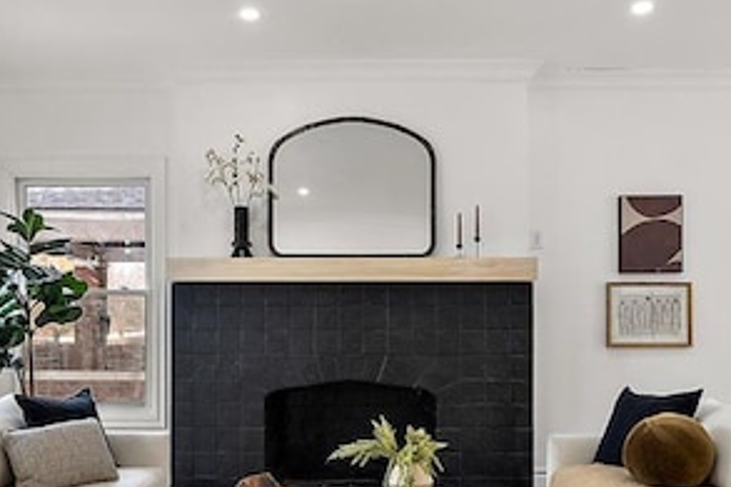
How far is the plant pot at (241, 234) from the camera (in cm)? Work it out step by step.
Edge pixels: (242, 204), (241, 258)
True size ≈ 33.6 cm
Apparent size = √((242 - 241)² + (258 - 204)²) = 54 px
Focal length ≈ 730 px
Distance = focal length · true size / apparent size = 730 · 33.6 / 54 = 454.2 cm
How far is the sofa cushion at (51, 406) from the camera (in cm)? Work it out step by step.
Edge pixels: (20, 411), (96, 405)
True size ≈ 34.0 cm
Apparent size = √((96 - 20)² + (411 - 405)²) = 76 px
Distance = focal length · true size / apparent size = 730 · 34.0 / 76 = 326.6 cm
